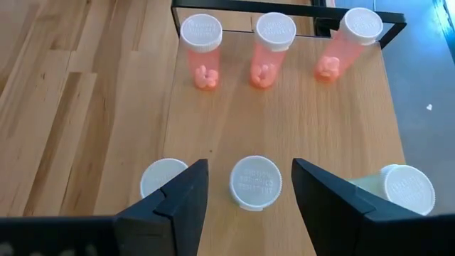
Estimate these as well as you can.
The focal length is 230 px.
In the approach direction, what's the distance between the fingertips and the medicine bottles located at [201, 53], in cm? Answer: About 6 cm
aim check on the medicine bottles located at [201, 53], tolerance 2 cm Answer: No
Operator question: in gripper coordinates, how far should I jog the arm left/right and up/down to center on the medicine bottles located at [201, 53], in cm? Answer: Left 3 cm; up 5 cm
